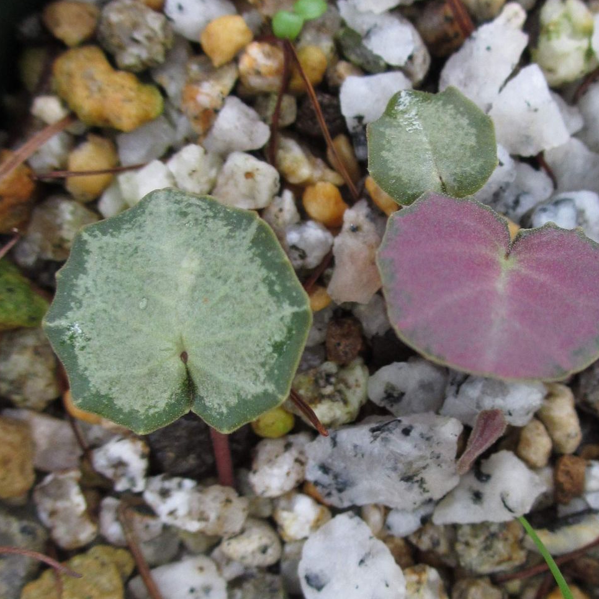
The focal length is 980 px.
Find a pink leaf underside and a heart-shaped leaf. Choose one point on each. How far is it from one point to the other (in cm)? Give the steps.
Pink leaf underside: pixel (499, 292), depth ≈ 6.6 cm
Heart-shaped leaf: pixel (178, 313), depth ≈ 6.8 cm
Offset in the image plane ≈ 2.2 cm
Depth offset = 6.8 - 6.6 = 0.2 cm
Straight-line distance = sqrt(offset in the image plane^2 + depth offset^2) = sqrt(2.2^2 + 0.2^2) = 2.2 cm
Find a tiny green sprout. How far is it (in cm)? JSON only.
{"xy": [298, 17], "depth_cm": 7.7}
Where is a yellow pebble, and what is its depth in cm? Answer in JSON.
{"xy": [104, 90], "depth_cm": 7.8}
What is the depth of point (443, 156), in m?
0.073
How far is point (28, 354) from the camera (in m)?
0.078
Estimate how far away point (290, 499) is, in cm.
7.8
